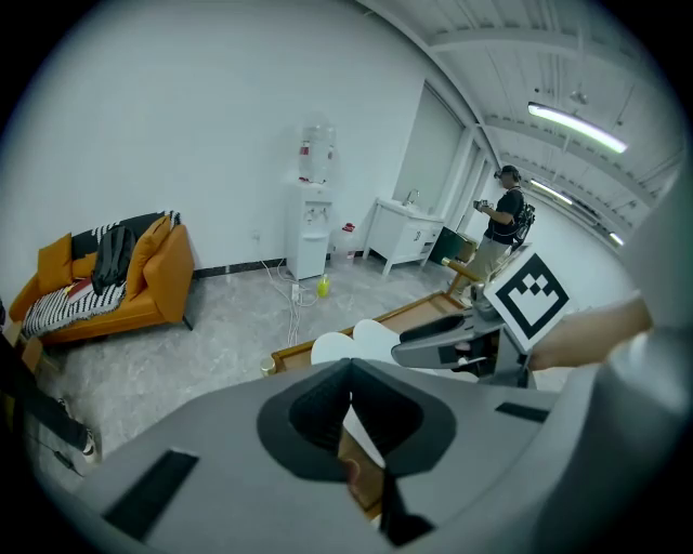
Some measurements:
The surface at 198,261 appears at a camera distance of 1158mm.
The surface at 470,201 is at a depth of 3131mm.
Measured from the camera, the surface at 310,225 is 1283mm away.
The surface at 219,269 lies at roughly 1310mm from the camera.
